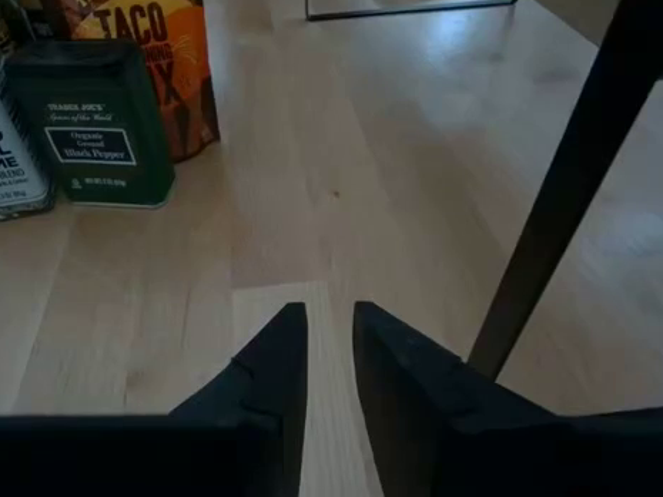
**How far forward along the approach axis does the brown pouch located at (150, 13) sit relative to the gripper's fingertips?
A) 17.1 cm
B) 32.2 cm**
A

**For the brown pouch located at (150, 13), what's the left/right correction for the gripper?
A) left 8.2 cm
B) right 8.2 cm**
A

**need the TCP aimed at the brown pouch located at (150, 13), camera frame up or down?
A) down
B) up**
B

